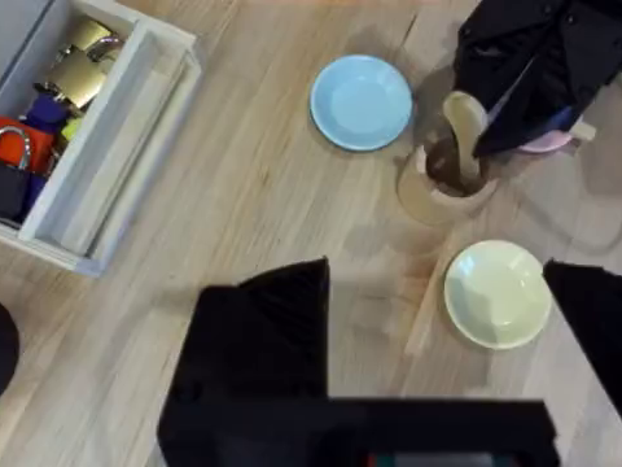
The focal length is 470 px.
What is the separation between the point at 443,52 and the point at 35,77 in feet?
1.030

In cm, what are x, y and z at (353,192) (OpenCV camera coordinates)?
(3.3, -3.2, 36.4)

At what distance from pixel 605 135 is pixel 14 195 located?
0.447 meters

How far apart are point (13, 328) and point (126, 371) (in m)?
0.083

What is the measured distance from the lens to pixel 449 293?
0.340 metres

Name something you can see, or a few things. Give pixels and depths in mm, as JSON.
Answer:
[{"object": "tan cup", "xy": [446, 184], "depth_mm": 332}]

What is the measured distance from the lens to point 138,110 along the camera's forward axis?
1.201 ft

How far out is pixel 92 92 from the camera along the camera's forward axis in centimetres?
34.7

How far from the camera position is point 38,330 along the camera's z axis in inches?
13.47

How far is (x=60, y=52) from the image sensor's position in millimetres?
362

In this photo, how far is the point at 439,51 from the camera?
0.388 m

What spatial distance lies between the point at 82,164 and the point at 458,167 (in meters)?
0.258

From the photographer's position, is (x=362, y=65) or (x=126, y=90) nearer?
(x=126, y=90)

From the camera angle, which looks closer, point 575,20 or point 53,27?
point 575,20

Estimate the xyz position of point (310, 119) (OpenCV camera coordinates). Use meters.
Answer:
(0.000, -0.090, 0.375)

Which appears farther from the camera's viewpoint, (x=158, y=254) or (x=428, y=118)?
(x=428, y=118)

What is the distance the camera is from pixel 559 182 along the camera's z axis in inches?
14.49

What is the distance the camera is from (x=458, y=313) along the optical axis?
1.109ft
